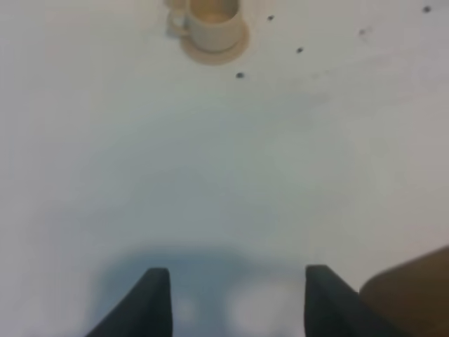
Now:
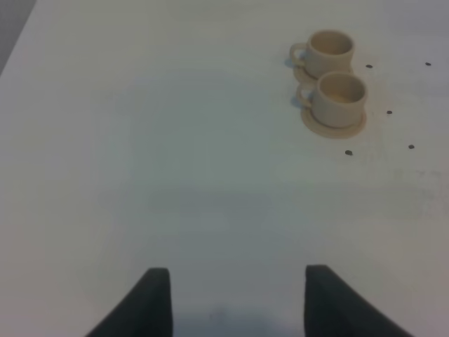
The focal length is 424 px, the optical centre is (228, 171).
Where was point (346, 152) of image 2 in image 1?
[238, 75]
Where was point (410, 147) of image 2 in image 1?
[299, 50]
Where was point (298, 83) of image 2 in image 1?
[168, 10]
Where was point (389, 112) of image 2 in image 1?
[271, 18]
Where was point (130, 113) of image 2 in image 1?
out of view
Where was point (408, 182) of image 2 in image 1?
[307, 88]
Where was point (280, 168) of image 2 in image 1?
[176, 115]
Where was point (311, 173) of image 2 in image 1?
[209, 109]
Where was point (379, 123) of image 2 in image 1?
[264, 31]
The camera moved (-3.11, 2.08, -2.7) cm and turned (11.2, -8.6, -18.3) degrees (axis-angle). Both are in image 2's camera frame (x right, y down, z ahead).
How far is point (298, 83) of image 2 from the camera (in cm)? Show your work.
Same point in image 1: (168, 10)
Lens distortion: small
Without the rotation = (168, 10) rotated by (-11.2, 8.6, 18.3) degrees = (270, 98)
Shift in x = 270 - 298 = -28 px
Pixels from centre = 270 - 228 = 42 px
Depth = (focal length × move right - pixels from centre × move ahead) / shift = (424 × (-3.11) - 42 × (-2.7)) / (-28) = (-1318.64 - (-113.4)) / (-28) = -1205.24 / (-28) = 43.0 cm
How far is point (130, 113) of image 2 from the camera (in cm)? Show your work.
Same point in image 1: out of view, so can't triangulate
Depth by eye ≈ 40.6 cm
